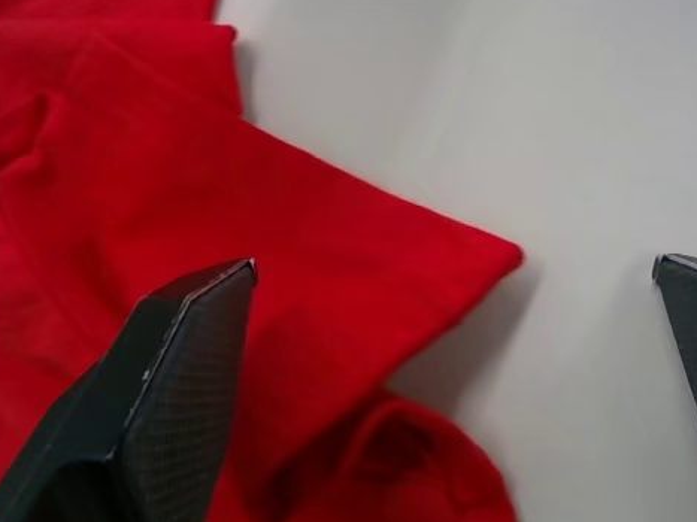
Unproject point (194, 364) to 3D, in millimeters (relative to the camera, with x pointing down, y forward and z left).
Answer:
(13, 74, 19)

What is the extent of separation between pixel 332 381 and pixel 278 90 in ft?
0.308

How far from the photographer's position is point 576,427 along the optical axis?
0.320 ft

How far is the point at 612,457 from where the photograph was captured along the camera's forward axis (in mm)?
94

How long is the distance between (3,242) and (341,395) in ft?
0.308

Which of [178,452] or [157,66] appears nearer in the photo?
[178,452]

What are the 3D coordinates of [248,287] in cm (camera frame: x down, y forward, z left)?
(0.4, 9.2, 1.5)

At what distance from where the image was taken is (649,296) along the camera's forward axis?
3.87 inches

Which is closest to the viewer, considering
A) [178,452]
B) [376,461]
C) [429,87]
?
[178,452]

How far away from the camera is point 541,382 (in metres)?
0.102

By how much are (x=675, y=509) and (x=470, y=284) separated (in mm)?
47

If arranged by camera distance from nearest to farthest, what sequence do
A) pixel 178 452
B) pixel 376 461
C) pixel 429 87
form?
pixel 178 452 → pixel 376 461 → pixel 429 87

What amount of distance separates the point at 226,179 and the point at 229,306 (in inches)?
2.05

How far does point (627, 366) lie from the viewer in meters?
0.097

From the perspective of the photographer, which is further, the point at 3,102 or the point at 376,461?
the point at 3,102

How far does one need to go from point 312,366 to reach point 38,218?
8.2 centimetres

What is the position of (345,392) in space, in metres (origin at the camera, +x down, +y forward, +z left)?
(0.021, 0.096, 0.000)

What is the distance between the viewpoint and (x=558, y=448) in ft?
0.321

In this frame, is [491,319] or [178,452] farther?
[491,319]

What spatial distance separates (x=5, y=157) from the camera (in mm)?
152

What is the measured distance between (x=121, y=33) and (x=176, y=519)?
122mm

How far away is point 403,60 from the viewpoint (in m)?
0.141

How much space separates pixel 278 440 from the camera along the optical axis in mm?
98
